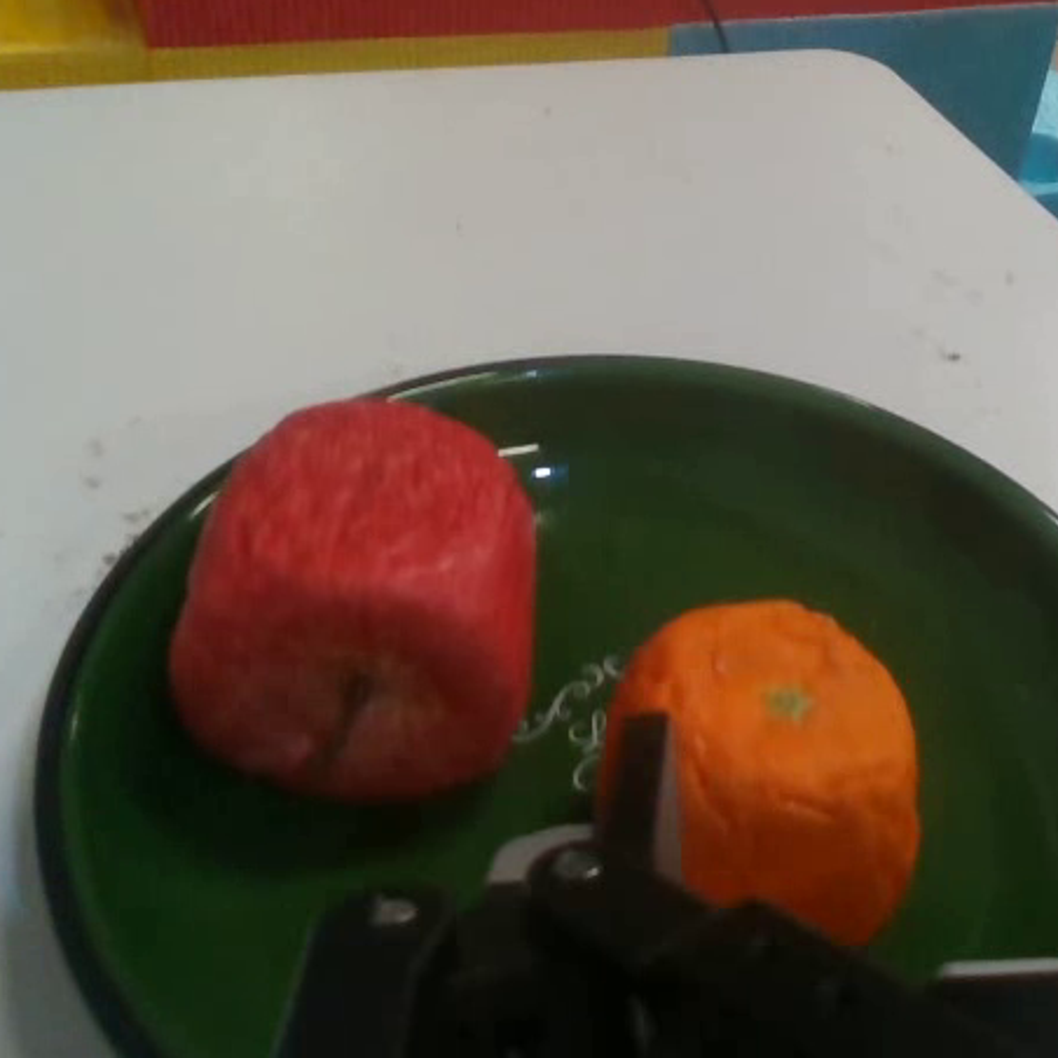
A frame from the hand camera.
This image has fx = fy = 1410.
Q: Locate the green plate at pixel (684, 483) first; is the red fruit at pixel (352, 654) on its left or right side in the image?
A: left
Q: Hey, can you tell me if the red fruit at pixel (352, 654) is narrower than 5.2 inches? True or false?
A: true
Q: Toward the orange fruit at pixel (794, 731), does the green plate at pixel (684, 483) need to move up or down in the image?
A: down
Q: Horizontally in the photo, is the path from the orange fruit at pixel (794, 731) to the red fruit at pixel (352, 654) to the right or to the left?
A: left
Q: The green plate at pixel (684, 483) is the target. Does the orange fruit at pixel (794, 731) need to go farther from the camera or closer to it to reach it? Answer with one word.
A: farther
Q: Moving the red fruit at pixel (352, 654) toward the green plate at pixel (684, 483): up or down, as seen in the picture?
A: up
